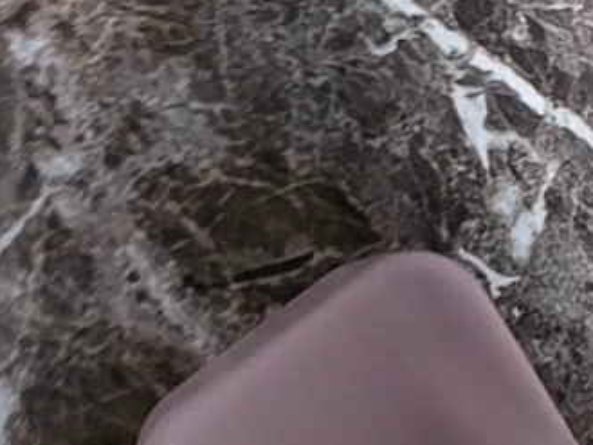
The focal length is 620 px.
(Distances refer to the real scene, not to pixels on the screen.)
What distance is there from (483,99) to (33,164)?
102mm

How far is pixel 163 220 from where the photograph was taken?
4.66 inches

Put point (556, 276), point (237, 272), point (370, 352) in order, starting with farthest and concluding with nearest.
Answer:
point (556, 276)
point (237, 272)
point (370, 352)

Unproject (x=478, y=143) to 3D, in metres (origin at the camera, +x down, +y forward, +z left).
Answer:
(-0.018, 0.139, -0.042)

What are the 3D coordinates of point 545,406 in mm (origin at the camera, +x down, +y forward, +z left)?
(34, 103, -45)

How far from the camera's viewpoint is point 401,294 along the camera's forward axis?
0.322 feet

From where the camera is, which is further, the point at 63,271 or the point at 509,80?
the point at 509,80

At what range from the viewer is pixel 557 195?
0.474 feet

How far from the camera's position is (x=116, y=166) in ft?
0.383

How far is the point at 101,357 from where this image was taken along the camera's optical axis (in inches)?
4.43

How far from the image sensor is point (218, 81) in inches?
4.88

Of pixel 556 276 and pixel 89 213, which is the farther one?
pixel 556 276

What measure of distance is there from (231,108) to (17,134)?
0.143 feet

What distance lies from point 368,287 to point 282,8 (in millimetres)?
67

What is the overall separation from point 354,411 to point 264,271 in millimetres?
39

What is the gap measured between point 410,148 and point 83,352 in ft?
0.265

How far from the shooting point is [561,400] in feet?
0.458

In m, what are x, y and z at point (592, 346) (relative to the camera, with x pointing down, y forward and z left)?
(0.032, 0.144, -0.075)

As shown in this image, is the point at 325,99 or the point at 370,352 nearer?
the point at 370,352

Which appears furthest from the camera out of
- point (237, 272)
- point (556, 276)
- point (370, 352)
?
point (556, 276)

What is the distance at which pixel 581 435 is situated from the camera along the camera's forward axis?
14.0cm

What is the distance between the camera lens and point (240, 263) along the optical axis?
0.399 feet

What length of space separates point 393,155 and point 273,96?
0.029 m
